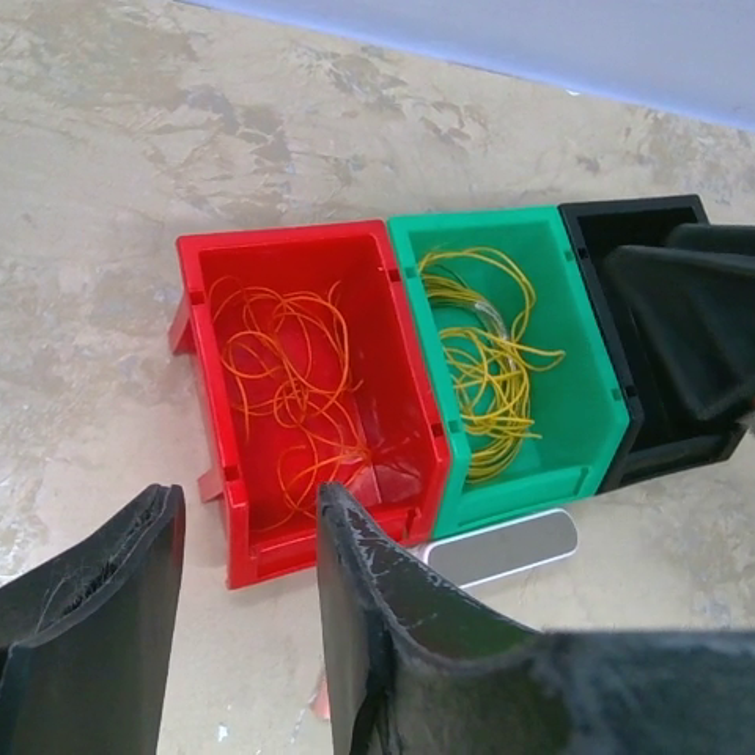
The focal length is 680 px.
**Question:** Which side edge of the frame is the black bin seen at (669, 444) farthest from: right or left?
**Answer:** left

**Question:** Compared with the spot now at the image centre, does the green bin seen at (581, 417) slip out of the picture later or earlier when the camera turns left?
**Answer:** earlier

